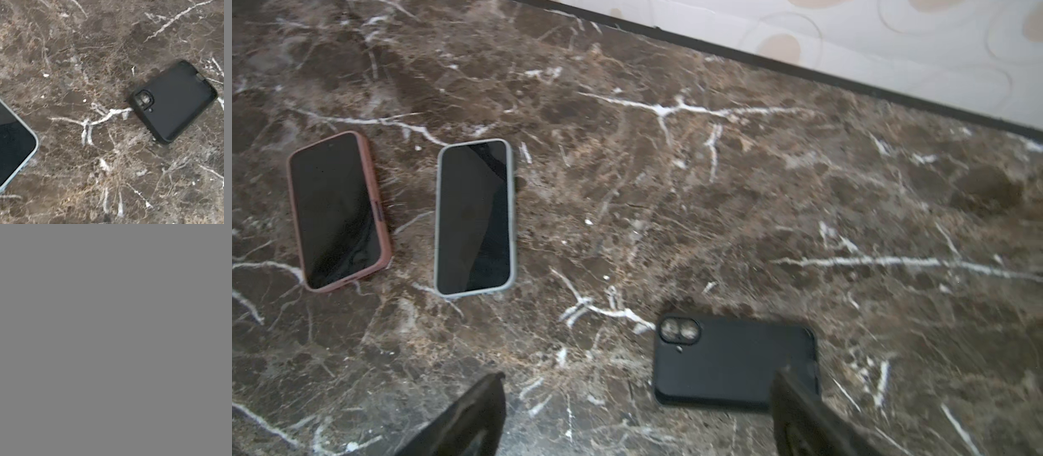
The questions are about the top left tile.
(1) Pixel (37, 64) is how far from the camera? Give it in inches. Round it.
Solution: 13 inches.
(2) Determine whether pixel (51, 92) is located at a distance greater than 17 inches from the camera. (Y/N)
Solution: N.
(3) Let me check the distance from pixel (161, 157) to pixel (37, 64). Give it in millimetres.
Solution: 184 millimetres.
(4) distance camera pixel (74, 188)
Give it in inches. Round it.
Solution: 11 inches.
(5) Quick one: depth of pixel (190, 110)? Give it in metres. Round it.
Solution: 0.42 metres.
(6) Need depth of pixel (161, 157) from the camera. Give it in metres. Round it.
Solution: 0.36 metres.
